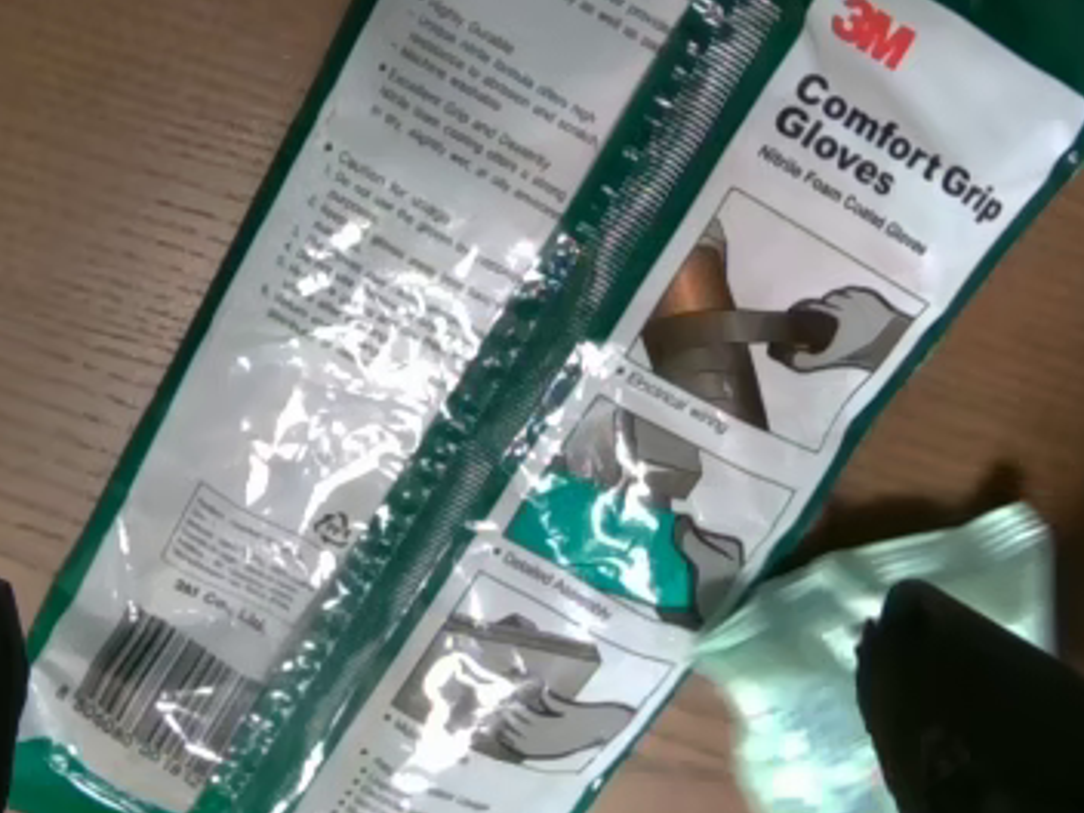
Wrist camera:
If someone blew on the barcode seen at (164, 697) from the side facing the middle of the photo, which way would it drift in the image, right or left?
left
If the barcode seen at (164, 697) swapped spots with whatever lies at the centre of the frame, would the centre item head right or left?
left
